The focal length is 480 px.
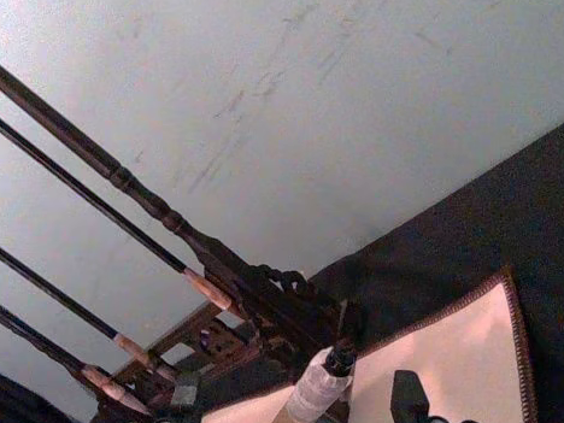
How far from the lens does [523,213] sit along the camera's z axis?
0.296 metres

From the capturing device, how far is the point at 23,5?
41.2 centimetres

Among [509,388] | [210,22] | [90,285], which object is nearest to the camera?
[509,388]

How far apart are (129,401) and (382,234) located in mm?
289

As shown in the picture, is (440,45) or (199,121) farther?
(199,121)

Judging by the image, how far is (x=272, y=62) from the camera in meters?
0.378

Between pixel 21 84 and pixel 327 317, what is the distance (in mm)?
247

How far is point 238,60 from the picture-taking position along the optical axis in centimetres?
38.6

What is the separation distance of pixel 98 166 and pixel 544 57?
0.296m

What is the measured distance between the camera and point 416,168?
398 millimetres

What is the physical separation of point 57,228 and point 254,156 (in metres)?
0.319

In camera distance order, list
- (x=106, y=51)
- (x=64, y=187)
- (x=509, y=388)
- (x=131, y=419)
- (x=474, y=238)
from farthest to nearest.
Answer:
(x=64, y=187)
(x=131, y=419)
(x=106, y=51)
(x=474, y=238)
(x=509, y=388)

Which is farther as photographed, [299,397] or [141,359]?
[141,359]

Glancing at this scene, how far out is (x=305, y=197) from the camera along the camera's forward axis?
453mm

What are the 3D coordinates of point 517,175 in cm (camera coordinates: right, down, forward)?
(16.3, -2.5, 33.0)

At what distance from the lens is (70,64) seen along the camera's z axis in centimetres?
43.6

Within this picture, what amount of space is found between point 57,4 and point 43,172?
21.1 cm

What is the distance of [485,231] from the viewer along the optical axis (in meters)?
0.315

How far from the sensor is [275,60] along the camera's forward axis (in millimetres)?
377

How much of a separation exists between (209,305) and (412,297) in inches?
5.63

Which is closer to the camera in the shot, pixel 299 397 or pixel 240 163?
pixel 299 397

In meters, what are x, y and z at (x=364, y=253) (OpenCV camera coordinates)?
(0.076, 0.039, 0.438)

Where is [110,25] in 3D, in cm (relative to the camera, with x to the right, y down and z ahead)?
(-14.3, -15.5, 40.1)
